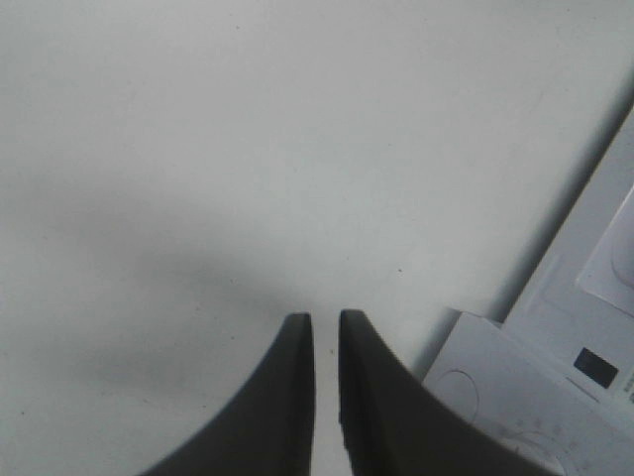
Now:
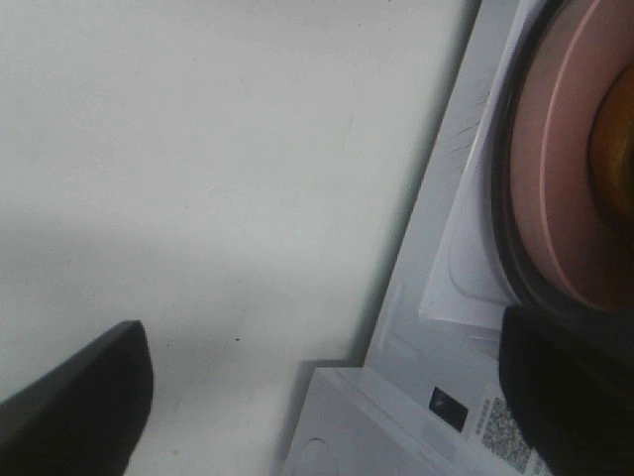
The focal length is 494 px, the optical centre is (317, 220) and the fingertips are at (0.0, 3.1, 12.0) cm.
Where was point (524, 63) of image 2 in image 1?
out of view
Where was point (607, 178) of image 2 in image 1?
out of view
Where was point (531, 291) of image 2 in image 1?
out of view
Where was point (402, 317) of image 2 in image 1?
[556, 283]
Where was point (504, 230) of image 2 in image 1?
out of view
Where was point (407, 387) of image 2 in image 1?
[552, 345]
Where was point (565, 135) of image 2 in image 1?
out of view
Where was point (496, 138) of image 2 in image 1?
out of view
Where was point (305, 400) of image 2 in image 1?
[447, 338]
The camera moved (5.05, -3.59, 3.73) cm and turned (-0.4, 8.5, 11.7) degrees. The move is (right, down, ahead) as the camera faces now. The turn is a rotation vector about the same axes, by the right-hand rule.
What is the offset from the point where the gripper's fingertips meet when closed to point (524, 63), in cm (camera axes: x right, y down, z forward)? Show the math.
Same point in image 1: out of view, so can't triangulate
Depth ≈ 26.3 cm
Right of the camera = (x - centre x) × depth / focal length = (524 - 317) × 26.3 / 494 = 11.0 cm
Down from the camera = (y - centre y) × depth / focal length = (63 - 220) × 26.3 / 494 = -8.4 cm
From the fingertips = (right, down, depth) - fingertips = (11.0, -8.4, 26.3) - (0.0, 3.1, 12.0) = (11.0, -11.5, 14.3) cm
If I closed now, would that point be between the fingertips? no
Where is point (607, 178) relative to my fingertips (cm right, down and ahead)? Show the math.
Same point in image 1: out of view, so can't triangulate
Depth ≈ 30.1 cm
Right of the camera ≈ 17.4 cm
Down from the camera ≈ -2.5 cm
From the fingertips = (right, down, depth) - fingertips = (17.4, -2.5, 30.1) - (0.0, 3.1, 12.0) = (17.4, -5.6, 18.1) cm
If I closed now, would that point be between the fingertips? no
